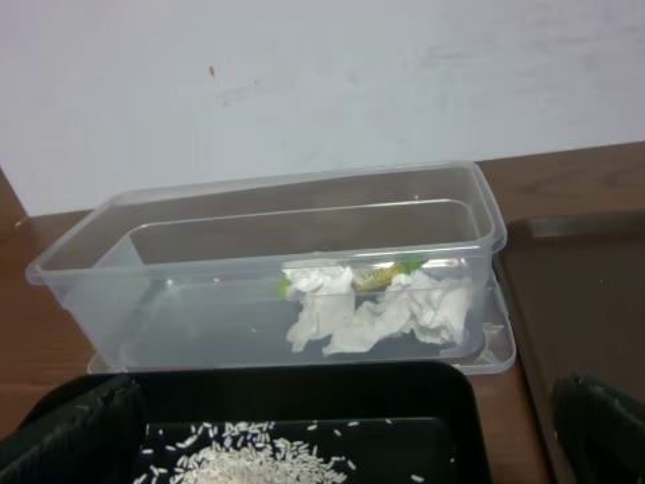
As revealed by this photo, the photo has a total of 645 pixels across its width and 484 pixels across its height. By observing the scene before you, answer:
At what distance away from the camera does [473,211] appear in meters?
0.324

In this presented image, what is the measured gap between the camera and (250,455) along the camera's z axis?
269 mm

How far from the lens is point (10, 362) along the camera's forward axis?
395 millimetres

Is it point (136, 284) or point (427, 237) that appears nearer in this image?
point (136, 284)

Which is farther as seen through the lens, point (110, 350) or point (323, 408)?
point (110, 350)

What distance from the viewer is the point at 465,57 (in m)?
0.525

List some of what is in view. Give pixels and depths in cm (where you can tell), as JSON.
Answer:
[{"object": "clear tub", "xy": [182, 309]}, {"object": "white wall", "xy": [315, 81], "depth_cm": 55.6}]

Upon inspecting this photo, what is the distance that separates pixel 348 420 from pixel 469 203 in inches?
7.19

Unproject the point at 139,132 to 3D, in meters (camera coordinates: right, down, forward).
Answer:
(-0.250, -0.150, 0.609)

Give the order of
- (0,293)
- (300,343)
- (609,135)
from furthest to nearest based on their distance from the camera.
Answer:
1. (609,135)
2. (0,293)
3. (300,343)

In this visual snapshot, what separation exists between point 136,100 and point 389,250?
478mm

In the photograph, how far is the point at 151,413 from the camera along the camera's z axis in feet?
0.986

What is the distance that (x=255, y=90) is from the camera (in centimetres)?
56.8

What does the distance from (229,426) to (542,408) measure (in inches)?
7.82

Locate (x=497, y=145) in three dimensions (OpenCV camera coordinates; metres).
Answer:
(0.237, -0.130, 0.577)

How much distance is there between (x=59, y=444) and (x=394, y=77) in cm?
54.9

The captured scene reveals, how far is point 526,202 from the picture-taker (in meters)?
0.475

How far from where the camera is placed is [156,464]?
0.275 m
